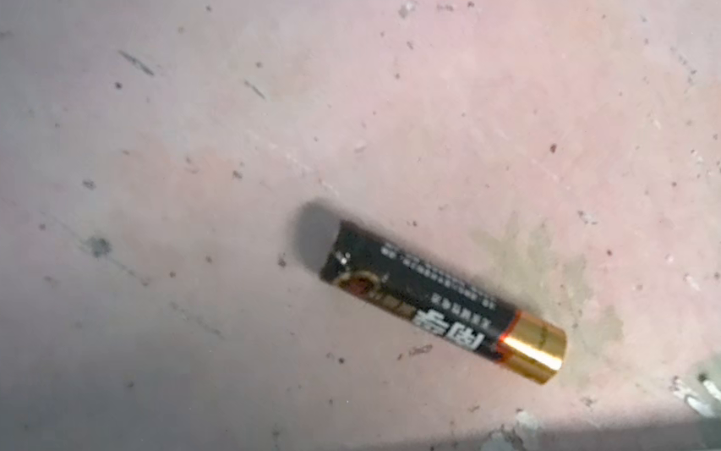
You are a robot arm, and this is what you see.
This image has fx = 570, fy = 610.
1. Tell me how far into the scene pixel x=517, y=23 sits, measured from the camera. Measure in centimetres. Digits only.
11
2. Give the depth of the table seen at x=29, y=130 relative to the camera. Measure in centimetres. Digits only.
10
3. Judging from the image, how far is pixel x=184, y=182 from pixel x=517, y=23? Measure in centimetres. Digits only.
6
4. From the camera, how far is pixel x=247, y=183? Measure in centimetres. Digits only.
10
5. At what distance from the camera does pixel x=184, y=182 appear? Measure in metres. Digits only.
0.10
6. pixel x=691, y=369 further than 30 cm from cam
No.
